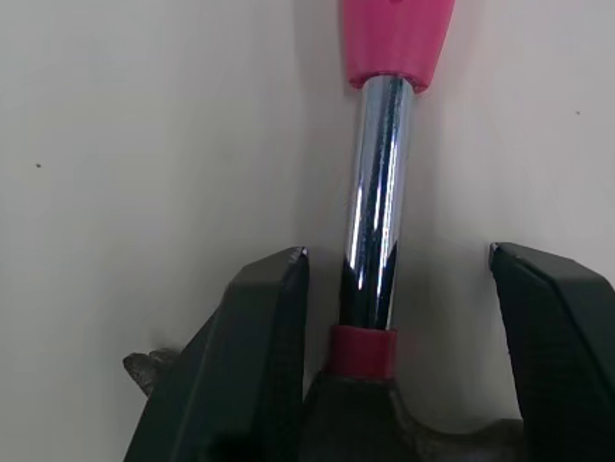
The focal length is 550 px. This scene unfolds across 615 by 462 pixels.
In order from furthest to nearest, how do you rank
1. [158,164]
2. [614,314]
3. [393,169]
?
[158,164] > [393,169] > [614,314]

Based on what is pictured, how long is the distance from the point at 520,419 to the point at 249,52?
8.6cm

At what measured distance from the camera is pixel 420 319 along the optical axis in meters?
0.10

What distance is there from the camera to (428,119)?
0.10 meters

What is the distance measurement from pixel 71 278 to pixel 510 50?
3.76 inches

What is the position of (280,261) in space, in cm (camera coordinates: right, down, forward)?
(-0.4, 0.5, 8.3)

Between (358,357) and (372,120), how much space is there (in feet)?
0.14

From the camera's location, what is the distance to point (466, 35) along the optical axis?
0.344ft

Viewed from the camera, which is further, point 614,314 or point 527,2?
point 527,2

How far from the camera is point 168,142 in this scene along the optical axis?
10.8cm

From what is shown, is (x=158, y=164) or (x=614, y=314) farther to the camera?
(x=158, y=164)

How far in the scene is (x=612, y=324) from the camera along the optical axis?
6.1cm

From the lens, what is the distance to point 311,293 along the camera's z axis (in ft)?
0.33

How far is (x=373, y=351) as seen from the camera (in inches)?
3.34

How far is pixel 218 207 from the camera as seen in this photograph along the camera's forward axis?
10.6cm

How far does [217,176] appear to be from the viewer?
107 millimetres

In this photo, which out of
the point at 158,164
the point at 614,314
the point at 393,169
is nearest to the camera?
the point at 614,314

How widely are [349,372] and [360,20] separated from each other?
62 millimetres

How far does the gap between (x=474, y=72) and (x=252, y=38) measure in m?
0.04

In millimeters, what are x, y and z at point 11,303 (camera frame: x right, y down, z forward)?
(-56, 14, 107)

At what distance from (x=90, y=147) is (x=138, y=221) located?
1.8 centimetres

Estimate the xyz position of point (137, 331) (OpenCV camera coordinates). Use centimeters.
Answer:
(-3.2, 1.9, 10.4)
